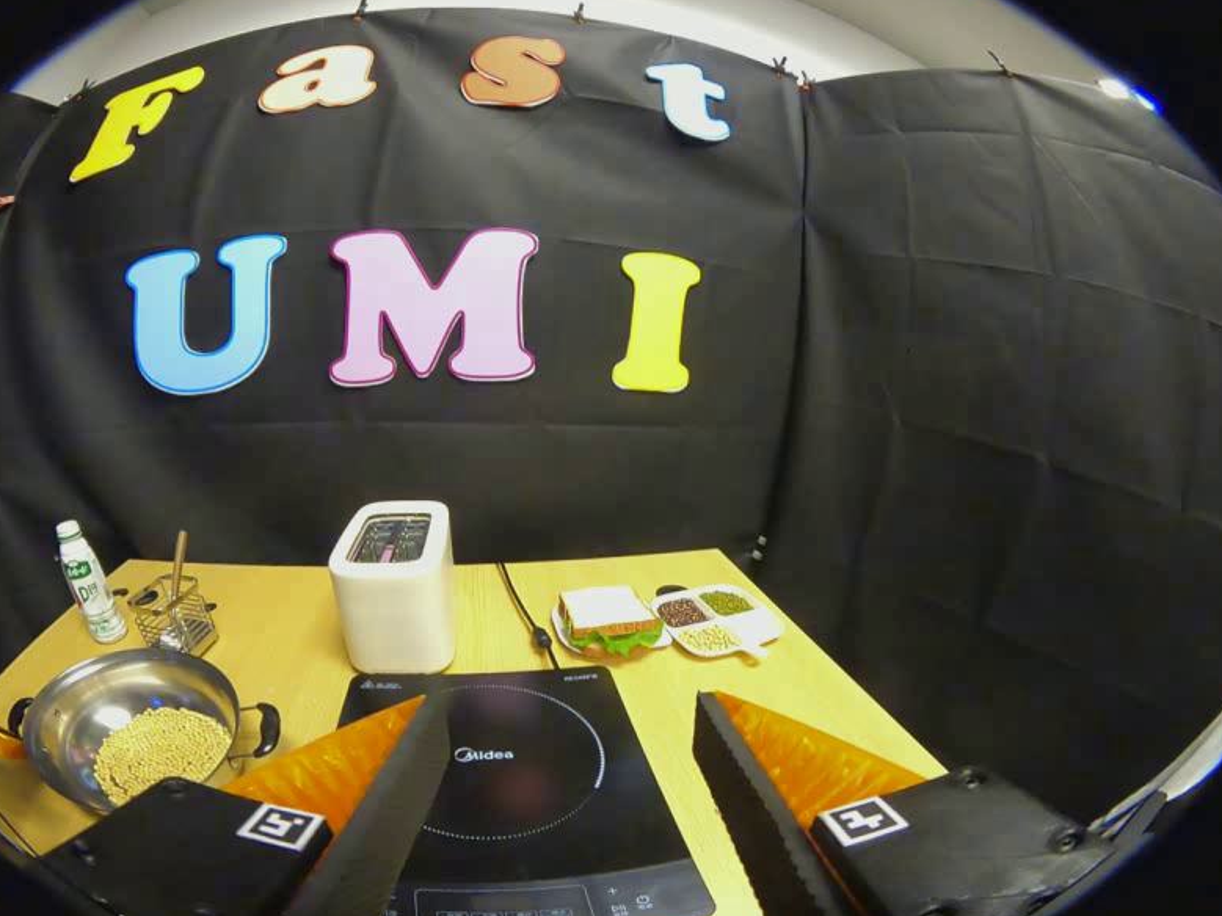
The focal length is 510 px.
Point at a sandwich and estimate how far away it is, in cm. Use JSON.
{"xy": [611, 625], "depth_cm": 58.1}
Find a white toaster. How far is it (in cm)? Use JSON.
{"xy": [396, 546], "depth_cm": 56.2}
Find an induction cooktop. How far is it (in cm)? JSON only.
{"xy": [548, 865], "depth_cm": 24.9}
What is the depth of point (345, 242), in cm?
73.5
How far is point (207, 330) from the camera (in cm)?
70.1
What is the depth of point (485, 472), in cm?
94.3
